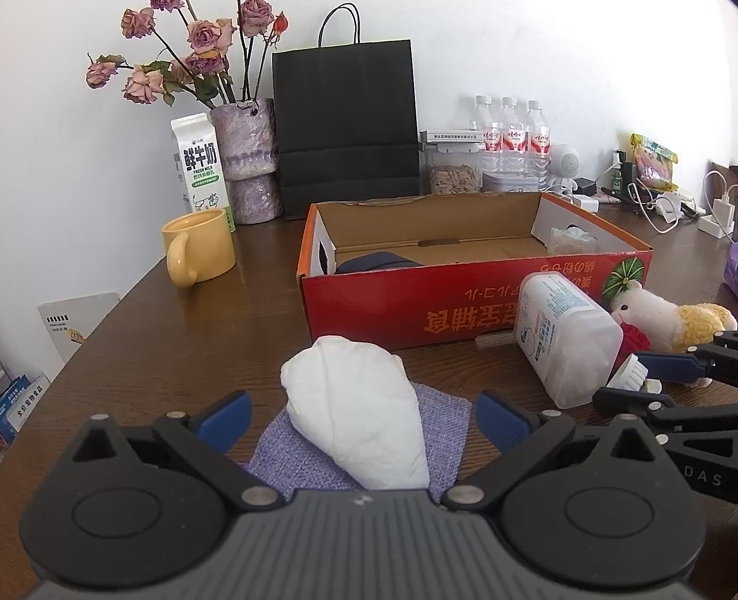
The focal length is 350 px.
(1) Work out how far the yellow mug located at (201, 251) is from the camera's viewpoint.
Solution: The camera sees the yellow mug located at (201, 251) at a depth of 0.410 m.
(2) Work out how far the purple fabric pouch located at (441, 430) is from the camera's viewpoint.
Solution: The camera sees the purple fabric pouch located at (441, 430) at a depth of 0.187 m.
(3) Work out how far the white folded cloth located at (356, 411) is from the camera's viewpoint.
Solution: The camera sees the white folded cloth located at (356, 411) at a depth of 0.164 m.
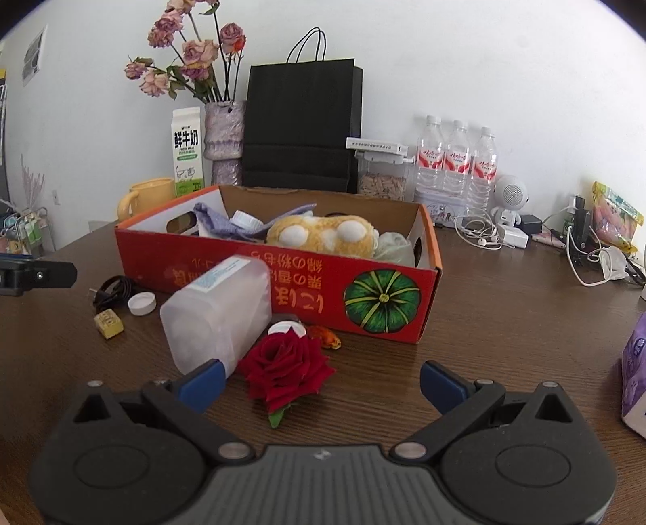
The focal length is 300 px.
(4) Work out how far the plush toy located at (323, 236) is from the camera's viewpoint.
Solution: The camera sees the plush toy located at (323, 236) at a depth of 0.261 m.
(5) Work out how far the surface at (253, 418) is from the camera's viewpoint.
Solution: The camera sees the surface at (253, 418) at a depth of 0.174 m.
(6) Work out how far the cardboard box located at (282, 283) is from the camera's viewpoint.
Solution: The camera sees the cardboard box located at (282, 283) at a depth of 0.243 m.
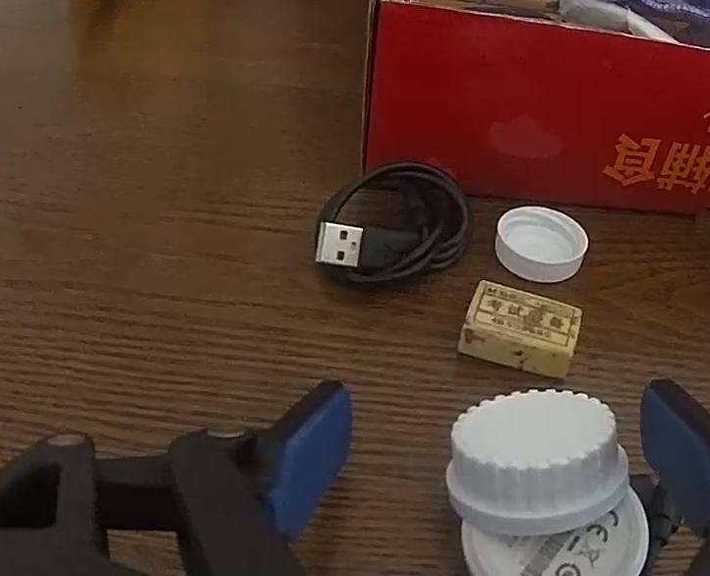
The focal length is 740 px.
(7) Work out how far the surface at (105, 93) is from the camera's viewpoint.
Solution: The camera sees the surface at (105, 93) at a depth of 0.314 m.
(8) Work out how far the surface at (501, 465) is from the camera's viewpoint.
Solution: The camera sees the surface at (501, 465) at a depth of 0.138 m.
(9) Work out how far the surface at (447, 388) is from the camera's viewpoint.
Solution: The camera sees the surface at (447, 388) at a depth of 0.197 m.
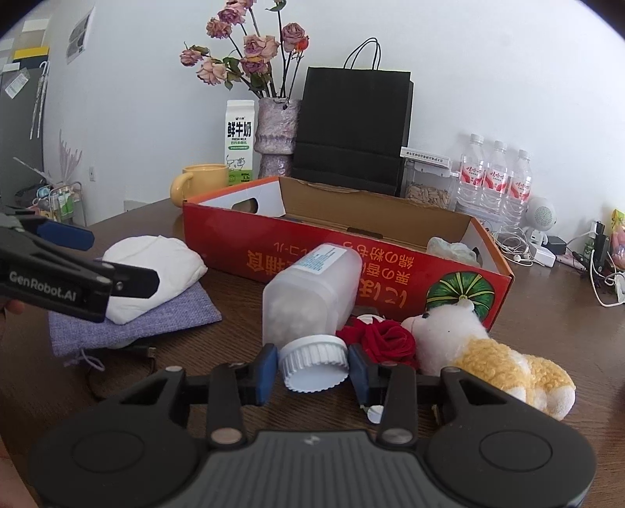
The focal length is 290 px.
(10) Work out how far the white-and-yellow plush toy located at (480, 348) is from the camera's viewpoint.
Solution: The camera sees the white-and-yellow plush toy located at (480, 348) at a depth of 0.140 m.
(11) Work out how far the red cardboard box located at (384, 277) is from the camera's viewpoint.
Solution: The camera sees the red cardboard box located at (384, 277) at a depth of 0.236 m.
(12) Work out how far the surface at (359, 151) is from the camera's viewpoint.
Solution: The camera sees the surface at (359, 151) at a depth of 0.593 m.
